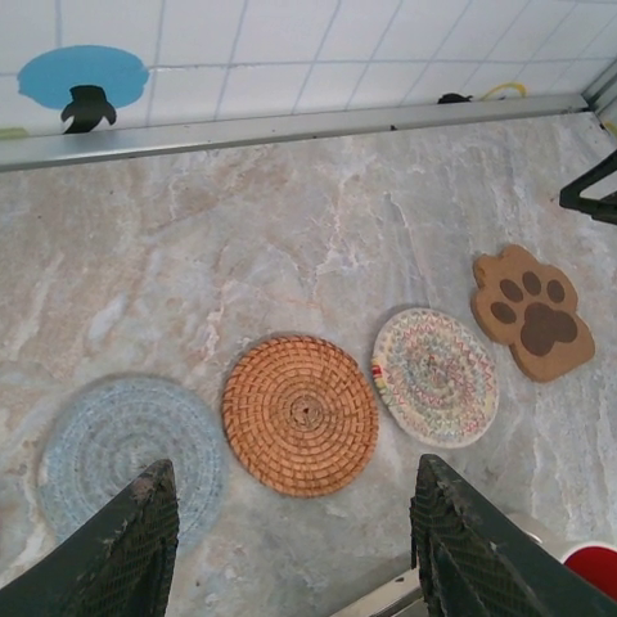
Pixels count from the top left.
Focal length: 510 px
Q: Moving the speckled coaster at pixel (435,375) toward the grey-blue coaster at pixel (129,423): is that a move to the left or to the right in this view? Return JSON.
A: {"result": "left"}
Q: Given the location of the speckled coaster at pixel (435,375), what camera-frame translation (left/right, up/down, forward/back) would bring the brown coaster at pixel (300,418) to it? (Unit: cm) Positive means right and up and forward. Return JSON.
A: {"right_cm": 10.1, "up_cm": 2.2, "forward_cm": 4.3}
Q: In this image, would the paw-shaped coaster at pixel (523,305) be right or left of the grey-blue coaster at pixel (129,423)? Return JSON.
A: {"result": "right"}
